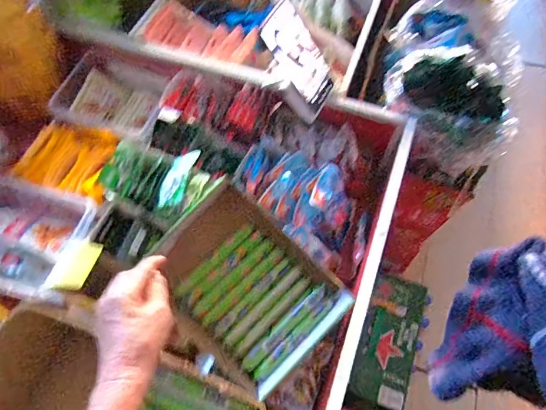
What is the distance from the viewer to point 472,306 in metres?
0.359

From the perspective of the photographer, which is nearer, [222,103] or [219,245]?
[219,245]

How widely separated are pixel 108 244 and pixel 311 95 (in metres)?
0.401

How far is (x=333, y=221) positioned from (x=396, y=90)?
25.5cm

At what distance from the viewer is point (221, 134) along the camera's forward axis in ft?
2.374

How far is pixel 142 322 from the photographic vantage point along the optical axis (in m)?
0.350

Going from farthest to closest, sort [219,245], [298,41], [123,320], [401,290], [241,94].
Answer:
[401,290] > [241,94] > [298,41] > [219,245] > [123,320]

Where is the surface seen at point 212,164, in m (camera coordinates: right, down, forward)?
(-0.107, -0.072, 0.709)

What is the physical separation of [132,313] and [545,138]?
6.557 feet

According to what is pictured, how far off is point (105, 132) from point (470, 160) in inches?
25.36

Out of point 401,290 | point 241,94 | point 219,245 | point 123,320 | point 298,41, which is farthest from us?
point 401,290

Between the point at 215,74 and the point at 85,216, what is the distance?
1.102 feet

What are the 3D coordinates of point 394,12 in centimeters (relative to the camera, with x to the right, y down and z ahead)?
(26.7, -42.3, 88.5)

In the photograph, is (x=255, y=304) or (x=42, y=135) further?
(x=42, y=135)

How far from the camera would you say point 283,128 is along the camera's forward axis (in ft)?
2.336

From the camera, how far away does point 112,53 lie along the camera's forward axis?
808mm

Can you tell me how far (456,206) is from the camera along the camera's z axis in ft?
2.542

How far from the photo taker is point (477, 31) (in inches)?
36.55

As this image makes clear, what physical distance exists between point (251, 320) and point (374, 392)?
1.283 ft

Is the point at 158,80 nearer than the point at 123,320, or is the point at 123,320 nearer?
the point at 123,320

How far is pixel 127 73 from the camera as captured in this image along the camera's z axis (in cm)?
82.0

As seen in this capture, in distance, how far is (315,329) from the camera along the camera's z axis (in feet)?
1.820

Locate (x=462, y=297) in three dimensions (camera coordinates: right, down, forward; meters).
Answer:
(0.170, 0.083, 0.367)
